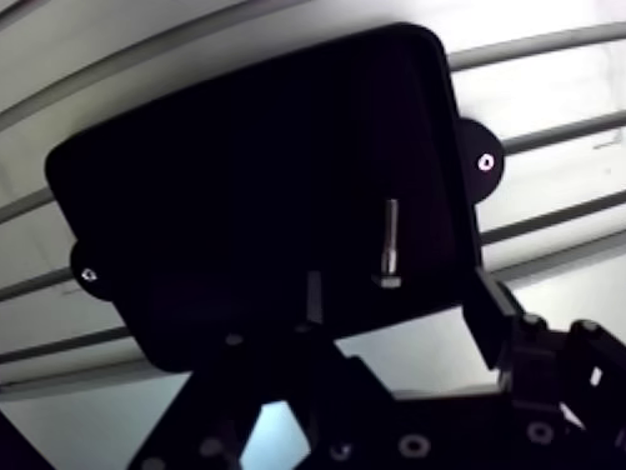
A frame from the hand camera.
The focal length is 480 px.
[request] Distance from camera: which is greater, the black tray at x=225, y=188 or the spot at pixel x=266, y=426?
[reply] the spot at pixel x=266, y=426
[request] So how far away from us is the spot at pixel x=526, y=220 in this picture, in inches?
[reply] 10.0 inches
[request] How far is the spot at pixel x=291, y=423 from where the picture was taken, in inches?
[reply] 12.2 inches
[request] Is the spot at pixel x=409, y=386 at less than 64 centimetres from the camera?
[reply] yes
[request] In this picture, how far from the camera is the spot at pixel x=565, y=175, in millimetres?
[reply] 238 millimetres
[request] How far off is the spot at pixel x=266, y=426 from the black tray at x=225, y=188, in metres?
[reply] 0.178 metres
